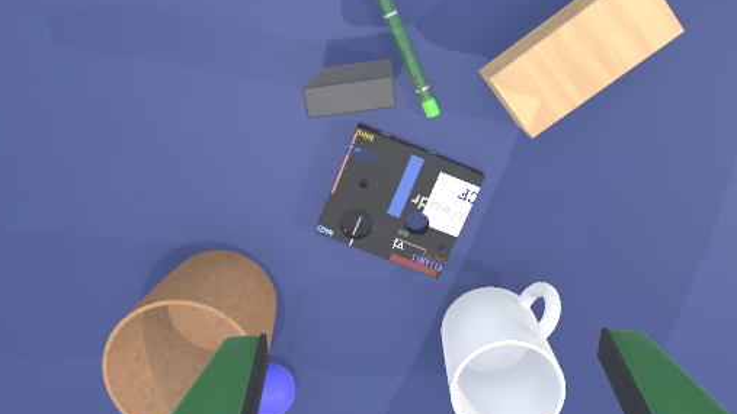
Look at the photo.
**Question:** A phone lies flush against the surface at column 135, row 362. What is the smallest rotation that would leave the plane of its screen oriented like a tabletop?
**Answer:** 86°

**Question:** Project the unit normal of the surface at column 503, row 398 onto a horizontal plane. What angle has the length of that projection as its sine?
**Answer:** 90°

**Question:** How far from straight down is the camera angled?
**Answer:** 18°

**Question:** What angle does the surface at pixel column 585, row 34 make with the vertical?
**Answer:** 90°

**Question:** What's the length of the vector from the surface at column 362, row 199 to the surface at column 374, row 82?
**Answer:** 135 millimeters

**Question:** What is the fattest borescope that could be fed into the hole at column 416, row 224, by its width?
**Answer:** 18 millimeters

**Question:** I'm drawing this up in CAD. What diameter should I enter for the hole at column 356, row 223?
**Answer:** 24 millimeters

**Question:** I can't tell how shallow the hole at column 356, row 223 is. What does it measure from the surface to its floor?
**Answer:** 8 millimeters

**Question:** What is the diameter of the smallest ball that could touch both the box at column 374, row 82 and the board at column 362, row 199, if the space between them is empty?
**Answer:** 25 millimeters

